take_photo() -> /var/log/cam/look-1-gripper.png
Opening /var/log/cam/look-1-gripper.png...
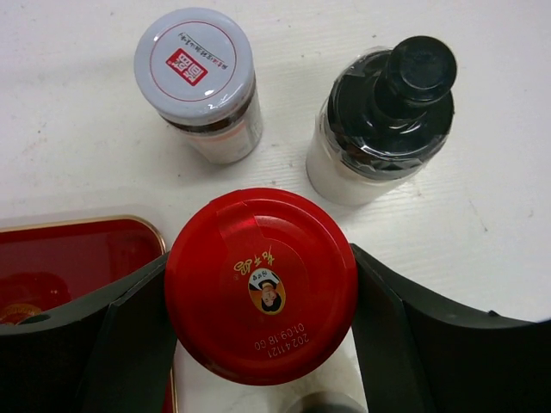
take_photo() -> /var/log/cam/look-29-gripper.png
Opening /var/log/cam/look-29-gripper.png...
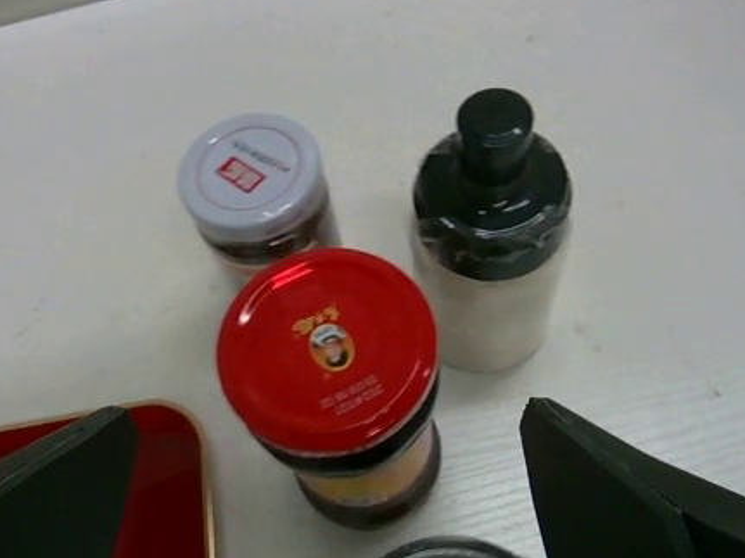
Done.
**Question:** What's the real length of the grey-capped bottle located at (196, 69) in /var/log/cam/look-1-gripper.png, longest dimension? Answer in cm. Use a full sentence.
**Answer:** At full length, the grey-capped bottle located at (196, 69) in /var/log/cam/look-1-gripper.png measures close to 10 centimeters.

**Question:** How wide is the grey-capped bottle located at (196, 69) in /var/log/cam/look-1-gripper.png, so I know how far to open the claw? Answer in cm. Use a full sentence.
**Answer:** The width of the grey-capped bottle located at (196, 69) in /var/log/cam/look-1-gripper.png is 6 centimeters.

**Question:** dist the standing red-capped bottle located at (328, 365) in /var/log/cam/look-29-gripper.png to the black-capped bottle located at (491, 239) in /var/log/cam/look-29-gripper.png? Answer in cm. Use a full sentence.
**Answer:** The distance of the standing red-capped bottle located at (328, 365) in /var/log/cam/look-29-gripper.png from the black-capped bottle located at (491, 239) in /var/log/cam/look-29-gripper.png is about 8 centimeters.

